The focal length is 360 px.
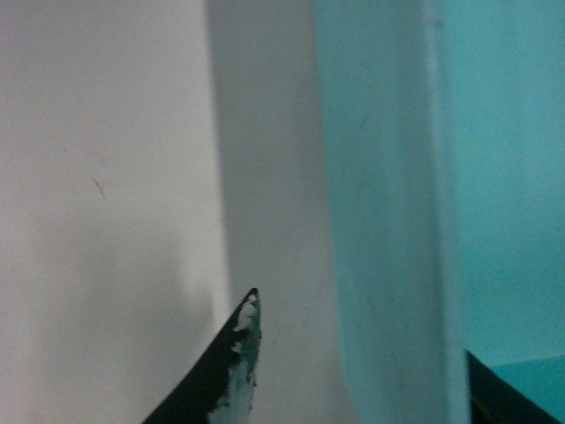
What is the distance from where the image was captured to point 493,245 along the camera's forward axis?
156 millimetres

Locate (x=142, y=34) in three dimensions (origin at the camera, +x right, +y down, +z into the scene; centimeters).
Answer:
(-5.6, -7.1, 13.5)

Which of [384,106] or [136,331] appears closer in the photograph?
[384,106]

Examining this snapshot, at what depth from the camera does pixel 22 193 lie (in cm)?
13.5

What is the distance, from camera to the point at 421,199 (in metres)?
0.059

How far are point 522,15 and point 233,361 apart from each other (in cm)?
17.6

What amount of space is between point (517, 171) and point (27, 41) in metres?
0.202

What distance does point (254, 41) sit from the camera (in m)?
0.140

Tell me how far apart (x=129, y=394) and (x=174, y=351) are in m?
0.025

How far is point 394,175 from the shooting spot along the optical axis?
0.230ft

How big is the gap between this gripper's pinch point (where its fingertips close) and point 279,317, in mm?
52

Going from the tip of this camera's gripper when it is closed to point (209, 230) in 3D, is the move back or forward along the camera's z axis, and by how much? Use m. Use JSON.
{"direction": "forward", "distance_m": 0.043}

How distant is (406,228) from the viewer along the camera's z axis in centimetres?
6.6

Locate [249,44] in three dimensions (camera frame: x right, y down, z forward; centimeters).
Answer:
(-1.6, -7.0, 14.0)

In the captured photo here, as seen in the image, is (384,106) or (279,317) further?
(279,317)

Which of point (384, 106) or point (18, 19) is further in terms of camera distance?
point (18, 19)

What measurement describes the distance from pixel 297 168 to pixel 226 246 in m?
0.043

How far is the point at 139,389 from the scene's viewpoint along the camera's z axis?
0.473ft

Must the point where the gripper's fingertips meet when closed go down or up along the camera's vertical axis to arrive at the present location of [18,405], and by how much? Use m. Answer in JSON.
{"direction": "down", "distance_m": 0.050}

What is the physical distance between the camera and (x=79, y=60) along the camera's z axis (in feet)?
0.437

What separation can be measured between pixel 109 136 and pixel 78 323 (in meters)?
0.075

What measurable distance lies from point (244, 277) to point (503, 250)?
0.372 ft

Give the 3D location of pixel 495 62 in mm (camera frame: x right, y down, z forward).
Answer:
(86, -67, 149)

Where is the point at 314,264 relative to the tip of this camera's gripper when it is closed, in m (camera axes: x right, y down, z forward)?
(0.001, -0.004, 0.047)

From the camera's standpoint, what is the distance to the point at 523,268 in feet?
0.517
